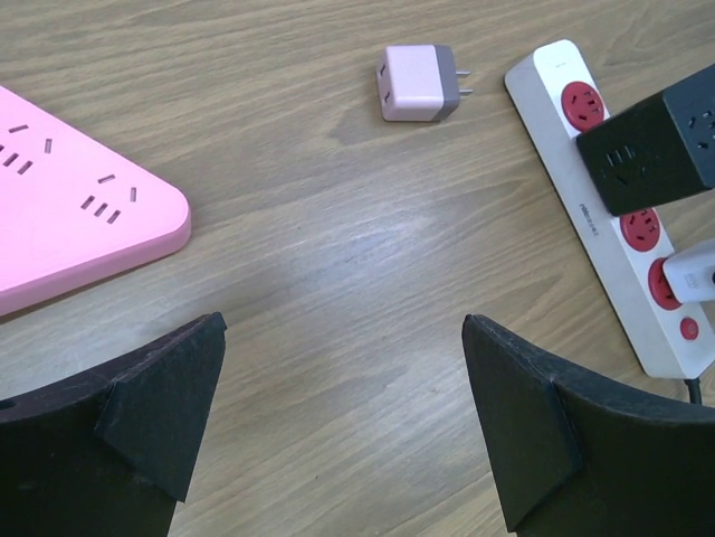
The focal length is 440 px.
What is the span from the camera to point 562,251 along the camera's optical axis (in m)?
0.313

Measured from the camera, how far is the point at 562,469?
79 mm

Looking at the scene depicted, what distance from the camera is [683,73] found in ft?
1.212

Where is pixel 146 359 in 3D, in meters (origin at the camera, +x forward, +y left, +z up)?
(0.102, 0.050, -0.020)

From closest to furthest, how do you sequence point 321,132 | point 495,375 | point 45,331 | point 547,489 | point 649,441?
point 649,441
point 547,489
point 495,375
point 45,331
point 321,132

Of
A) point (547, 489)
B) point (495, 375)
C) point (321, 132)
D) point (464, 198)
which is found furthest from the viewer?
point (464, 198)

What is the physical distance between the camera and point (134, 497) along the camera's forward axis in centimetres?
9.3

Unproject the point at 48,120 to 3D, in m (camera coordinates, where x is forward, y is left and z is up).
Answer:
(0.201, 0.145, 0.072)

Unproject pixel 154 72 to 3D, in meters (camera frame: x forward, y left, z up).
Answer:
(0.246, 0.117, 0.115)

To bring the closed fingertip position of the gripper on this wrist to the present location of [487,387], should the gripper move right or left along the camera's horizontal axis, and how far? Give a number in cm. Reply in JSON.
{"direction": "right", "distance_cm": 4.2}

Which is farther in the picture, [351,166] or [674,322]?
[674,322]

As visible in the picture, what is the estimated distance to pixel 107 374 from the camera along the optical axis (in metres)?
0.094

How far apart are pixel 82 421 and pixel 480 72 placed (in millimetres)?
319

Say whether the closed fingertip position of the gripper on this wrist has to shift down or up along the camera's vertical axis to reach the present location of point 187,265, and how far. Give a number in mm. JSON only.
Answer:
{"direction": "up", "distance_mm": 21}

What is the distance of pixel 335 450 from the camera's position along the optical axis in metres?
0.252

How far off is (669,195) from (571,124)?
3.14 inches

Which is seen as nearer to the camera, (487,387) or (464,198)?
(487,387)

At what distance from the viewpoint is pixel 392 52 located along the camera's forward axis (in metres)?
0.262

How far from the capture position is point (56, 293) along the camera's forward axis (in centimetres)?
20.4

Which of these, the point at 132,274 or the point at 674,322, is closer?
the point at 132,274

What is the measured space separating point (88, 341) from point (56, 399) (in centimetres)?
16.7

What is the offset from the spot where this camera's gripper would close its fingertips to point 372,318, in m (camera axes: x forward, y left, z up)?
(0.117, -0.013, -0.010)

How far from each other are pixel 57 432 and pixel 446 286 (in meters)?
0.238

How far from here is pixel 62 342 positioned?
0.218m

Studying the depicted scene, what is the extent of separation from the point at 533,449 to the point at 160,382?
87 millimetres

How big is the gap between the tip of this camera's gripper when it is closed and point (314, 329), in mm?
109

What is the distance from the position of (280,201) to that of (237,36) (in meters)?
0.104
